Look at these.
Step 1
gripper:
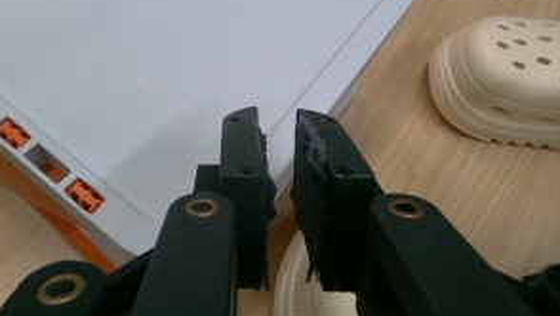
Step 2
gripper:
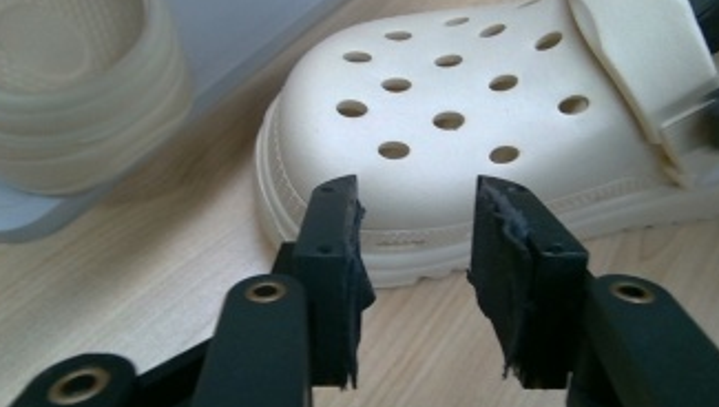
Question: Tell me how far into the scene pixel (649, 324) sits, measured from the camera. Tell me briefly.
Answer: Measured from the camera, pixel (649, 324) is 2.5 in away.

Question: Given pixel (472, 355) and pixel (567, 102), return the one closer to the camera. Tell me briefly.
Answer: From the camera's viewpoint, the closer of pixel (472, 355) and pixel (567, 102) is pixel (567, 102).

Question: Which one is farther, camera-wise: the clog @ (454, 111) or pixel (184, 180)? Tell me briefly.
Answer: Given the clog @ (454, 111) and pixel (184, 180), the farther one from the lens is pixel (184, 180).

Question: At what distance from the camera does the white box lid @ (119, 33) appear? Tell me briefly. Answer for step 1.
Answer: From the lens, the white box lid @ (119, 33) is about 4.3 in away.

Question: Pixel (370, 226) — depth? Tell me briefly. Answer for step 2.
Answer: From where the picture was taken, pixel (370, 226) is about 6.0 in away.

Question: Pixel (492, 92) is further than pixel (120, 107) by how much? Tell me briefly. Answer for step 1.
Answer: The depth gap between pixel (120, 107) and the farther pixel (492, 92) is 8.4 in.

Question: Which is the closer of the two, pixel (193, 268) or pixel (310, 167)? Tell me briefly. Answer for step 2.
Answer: In the depth comparison of pixel (193, 268) and pixel (310, 167), the closer one is pixel (310, 167).

